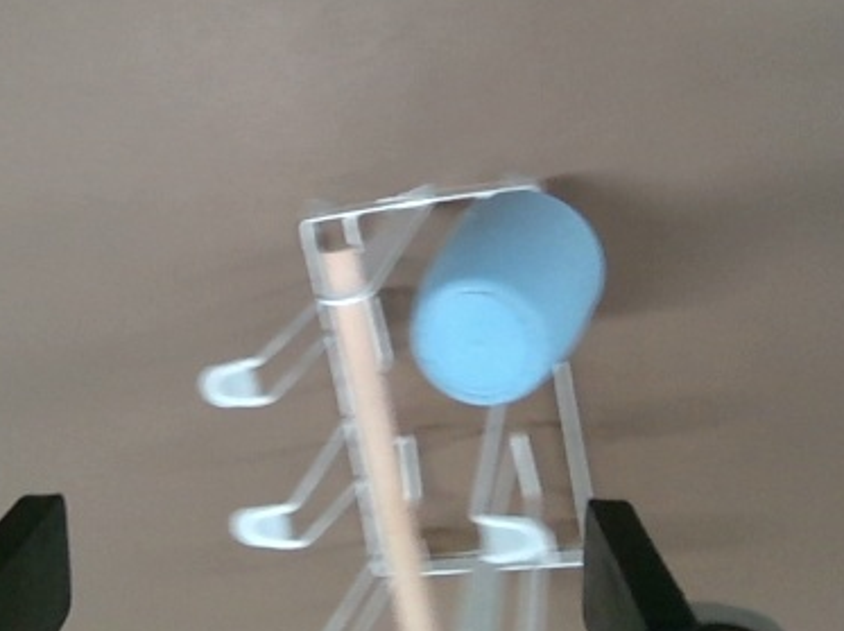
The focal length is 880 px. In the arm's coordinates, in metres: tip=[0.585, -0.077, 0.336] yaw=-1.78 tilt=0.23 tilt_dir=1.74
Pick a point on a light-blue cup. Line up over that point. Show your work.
Light-blue cup: pixel (505, 299)
Where the gripper would land: (452, 301)
Gap right in the image ≈ 0.020 m
Gap up in the image ≈ 0.001 m
Image right, in the arm's axes = (cos(yaw), sin(yaw)) = (cos(-1.78), sin(-1.78)) = (-0.208, -0.978)
Image up, in the arm's axes = (-sin(yaw), cos(yaw)) = (0.978, -0.208)
Move = gap right × image right + gap up × image up = 0.020 × (-0.208, -0.978) + 0.001 × (0.978, -0.208) = (-0.003, -0.020) m
Goal = tip + move = (0.585, -0.077) + (-0.003, -0.020) = (0.582, -0.097) m
Distance to move = √((-0.003)² + (-0.020)²) = 0.02022 m
Lined up already (within 0.02 m)? 0.02022 ≥ 0.02, so no
